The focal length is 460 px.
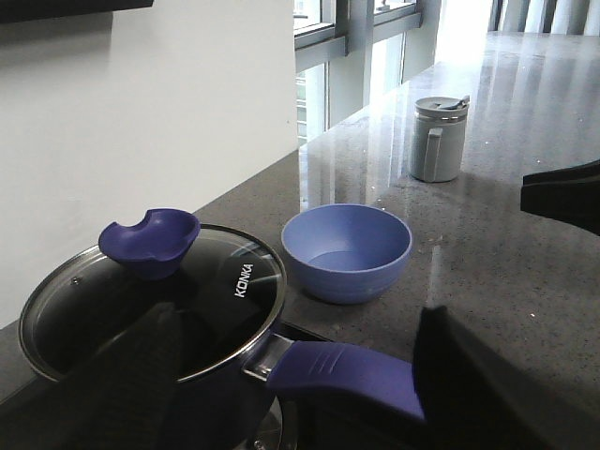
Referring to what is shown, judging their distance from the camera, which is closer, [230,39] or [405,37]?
[230,39]

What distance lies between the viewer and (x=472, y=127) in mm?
1014

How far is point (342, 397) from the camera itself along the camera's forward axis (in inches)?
9.52

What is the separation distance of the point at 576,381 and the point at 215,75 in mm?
564

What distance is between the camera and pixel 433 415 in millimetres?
95

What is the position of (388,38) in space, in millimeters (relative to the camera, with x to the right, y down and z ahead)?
(395, -752, 2089)

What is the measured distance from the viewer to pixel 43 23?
450 millimetres

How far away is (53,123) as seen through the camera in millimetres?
482

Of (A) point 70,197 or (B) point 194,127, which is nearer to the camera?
(A) point 70,197

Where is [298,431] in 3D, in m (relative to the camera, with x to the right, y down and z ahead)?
(-0.002, 0.180, 0.371)

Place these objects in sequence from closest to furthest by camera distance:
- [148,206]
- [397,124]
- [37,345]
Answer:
1. [37,345]
2. [148,206]
3. [397,124]

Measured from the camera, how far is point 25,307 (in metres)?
0.299

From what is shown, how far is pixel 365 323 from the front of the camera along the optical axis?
0.489 m

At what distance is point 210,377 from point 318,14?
1535mm

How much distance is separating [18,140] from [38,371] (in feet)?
0.952

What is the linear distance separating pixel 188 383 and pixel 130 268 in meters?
0.079

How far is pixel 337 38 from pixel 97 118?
1.236m

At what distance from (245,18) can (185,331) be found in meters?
0.556

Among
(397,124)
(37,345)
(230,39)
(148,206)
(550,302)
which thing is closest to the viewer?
(37,345)

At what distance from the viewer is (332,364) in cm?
25.2

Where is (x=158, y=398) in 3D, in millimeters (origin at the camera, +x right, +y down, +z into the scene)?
(-28, 39, 93)

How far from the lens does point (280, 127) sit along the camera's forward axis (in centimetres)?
85.6

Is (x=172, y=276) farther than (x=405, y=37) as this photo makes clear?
No
